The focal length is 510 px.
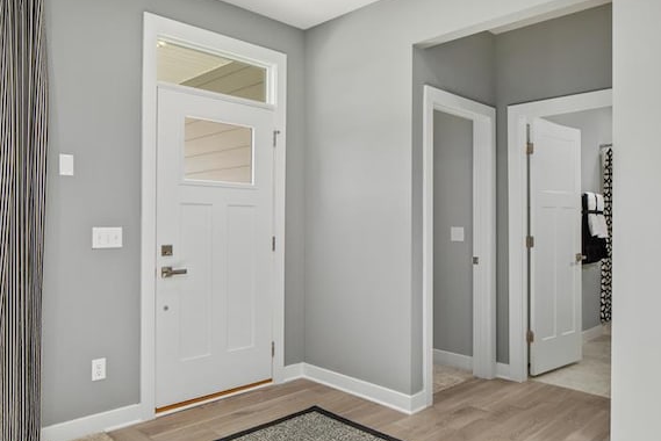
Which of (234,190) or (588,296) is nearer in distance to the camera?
(234,190)

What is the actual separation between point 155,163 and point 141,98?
40 centimetres

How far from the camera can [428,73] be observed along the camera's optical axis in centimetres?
348

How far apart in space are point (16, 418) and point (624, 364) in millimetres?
2967

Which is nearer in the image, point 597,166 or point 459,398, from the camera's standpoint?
point 459,398

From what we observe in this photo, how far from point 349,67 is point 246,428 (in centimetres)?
253

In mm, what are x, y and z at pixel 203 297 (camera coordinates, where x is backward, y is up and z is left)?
(-3467, -519, 848)

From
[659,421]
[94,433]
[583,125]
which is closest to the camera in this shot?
[659,421]

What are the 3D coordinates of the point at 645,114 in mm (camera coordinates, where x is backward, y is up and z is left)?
(-2352, 493, -1462)

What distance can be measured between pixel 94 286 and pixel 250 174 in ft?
4.21

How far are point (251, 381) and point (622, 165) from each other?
9.03ft

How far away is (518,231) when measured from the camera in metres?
3.94

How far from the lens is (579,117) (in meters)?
5.04

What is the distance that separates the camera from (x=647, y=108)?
2346 millimetres

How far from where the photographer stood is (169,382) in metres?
3.29

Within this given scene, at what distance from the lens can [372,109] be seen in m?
3.58

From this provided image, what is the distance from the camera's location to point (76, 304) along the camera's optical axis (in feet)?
9.54

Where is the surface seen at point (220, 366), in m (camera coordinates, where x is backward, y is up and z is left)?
(-3.54, -1.00, 0.76)

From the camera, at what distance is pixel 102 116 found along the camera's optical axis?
301 centimetres

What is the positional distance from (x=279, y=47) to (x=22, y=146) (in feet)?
6.45

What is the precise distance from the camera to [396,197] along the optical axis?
11.2ft

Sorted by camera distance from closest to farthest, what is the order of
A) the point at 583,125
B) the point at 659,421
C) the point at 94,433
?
the point at 659,421 → the point at 94,433 → the point at 583,125
